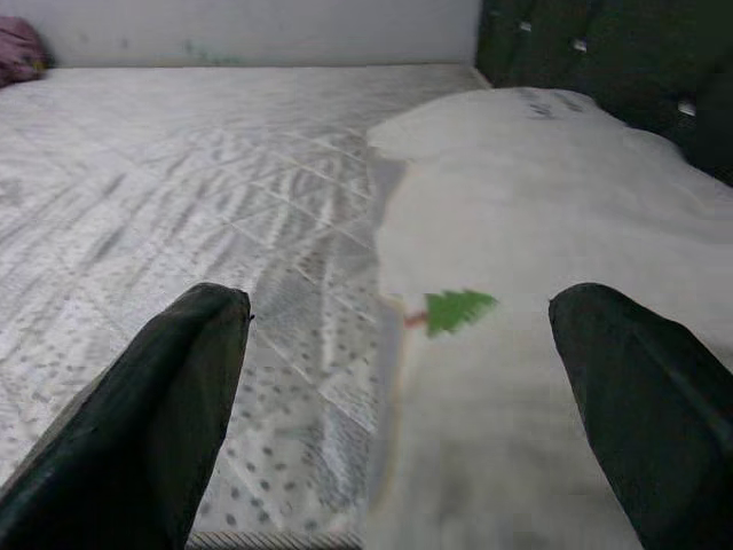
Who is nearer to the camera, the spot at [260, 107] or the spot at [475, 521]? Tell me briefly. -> Looks like the spot at [475, 521].
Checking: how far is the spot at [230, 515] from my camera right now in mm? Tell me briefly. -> I'd estimate 312 millimeters.
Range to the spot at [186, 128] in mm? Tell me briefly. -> The depth is 931 millimeters.
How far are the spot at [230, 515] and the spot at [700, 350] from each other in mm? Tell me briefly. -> Best guess: 318 millimeters.
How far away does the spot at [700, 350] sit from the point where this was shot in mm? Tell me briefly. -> The depth is 70 millimeters.
